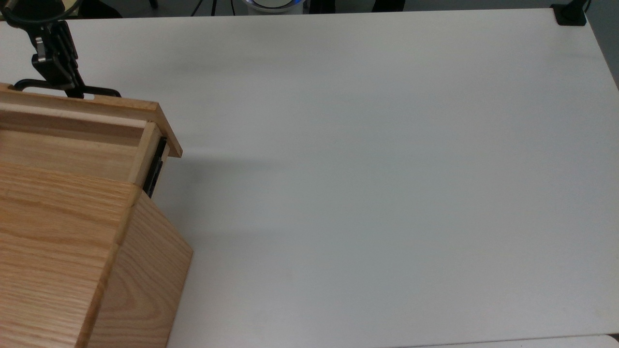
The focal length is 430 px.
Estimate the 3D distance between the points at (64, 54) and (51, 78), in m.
0.037
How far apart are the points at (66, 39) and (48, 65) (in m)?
0.069
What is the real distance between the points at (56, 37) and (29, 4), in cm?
5.7
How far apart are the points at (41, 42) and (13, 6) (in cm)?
5.1
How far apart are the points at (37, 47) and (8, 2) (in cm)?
5.9
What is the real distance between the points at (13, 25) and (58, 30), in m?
0.060
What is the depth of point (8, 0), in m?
0.536
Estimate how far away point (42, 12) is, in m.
0.557
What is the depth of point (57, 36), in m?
0.594
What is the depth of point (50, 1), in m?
0.560
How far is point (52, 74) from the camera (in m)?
0.596
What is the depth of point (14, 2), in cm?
53.8
